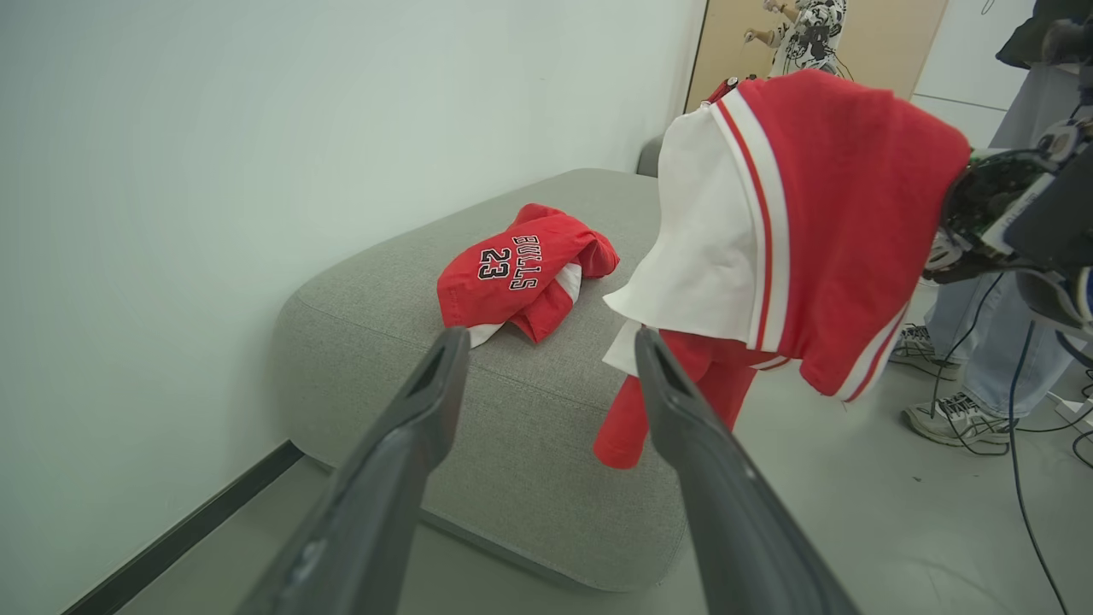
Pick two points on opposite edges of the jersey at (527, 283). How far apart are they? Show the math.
Real size ≈ 10.9 cm
Opposite edges: (484, 240), (563, 319)
Size in the image = sqrt((563 - 484)^2 + (319 - 240)^2) = 112 px
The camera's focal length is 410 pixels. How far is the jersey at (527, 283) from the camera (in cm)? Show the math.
Depth = focal length * real size / size in the image = 410 * 10.9 / 112 = 39.9 cm
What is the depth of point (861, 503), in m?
0.68
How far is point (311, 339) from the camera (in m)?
0.46
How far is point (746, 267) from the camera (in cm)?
21.9
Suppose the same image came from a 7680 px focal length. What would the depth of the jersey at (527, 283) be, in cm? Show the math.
Depth = focal length * real size / size in the image = 7680 * 10.9 / 112 = 747.4 cm
